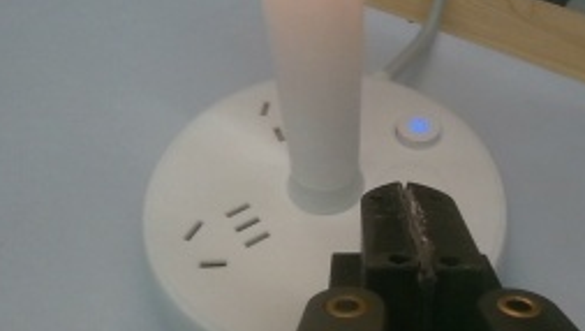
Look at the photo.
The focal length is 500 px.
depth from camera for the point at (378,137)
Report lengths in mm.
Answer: Roughly 173 millimeters.
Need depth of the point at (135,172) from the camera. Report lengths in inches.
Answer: Somewhere near 8.3 inches.
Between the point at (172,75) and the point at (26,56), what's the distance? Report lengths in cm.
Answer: That's roughly 7.6 centimeters.
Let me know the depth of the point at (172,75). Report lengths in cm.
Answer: 25.2 centimeters, roughly.
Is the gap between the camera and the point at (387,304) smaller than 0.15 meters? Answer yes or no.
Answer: yes
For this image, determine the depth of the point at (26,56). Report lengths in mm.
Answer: Somewhere near 268 millimeters.
